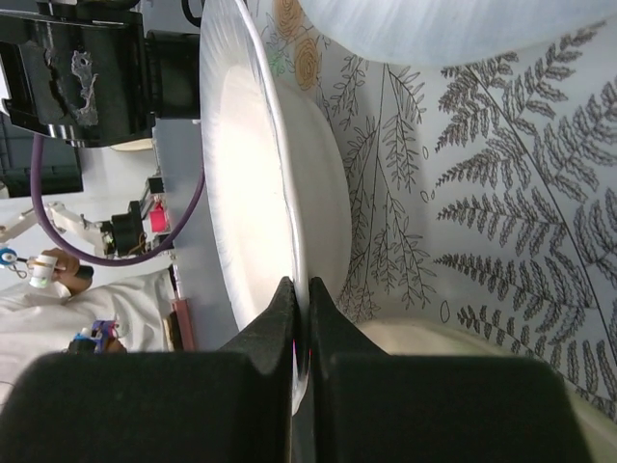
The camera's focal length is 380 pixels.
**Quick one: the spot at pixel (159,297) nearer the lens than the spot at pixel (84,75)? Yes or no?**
no

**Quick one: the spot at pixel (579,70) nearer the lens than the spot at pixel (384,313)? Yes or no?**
yes

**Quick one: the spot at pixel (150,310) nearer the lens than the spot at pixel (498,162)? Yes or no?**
no

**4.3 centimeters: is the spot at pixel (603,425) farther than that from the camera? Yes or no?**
yes

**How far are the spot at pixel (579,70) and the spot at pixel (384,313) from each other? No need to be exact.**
The vector from the spot at pixel (579,70) to the spot at pixel (384,313) has a length of 12 centimeters.

